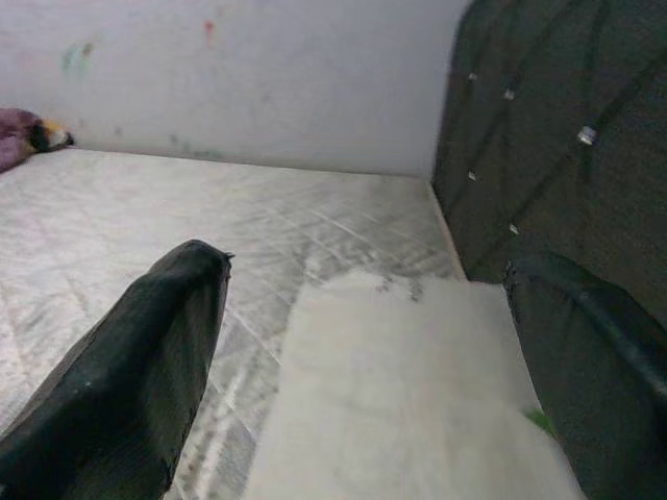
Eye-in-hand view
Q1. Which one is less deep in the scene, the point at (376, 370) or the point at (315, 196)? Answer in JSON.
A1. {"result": "point at (376, 370)"}

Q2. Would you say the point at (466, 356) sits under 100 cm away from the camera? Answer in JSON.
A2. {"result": true}

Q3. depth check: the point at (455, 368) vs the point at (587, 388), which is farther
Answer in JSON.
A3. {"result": "point at (455, 368)"}

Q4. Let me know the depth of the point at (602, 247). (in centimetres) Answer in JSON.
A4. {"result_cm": 39.9}

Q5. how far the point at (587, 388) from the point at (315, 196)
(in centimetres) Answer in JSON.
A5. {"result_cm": 107.0}

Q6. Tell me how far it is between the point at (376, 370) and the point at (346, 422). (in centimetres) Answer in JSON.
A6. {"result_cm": 6.7}

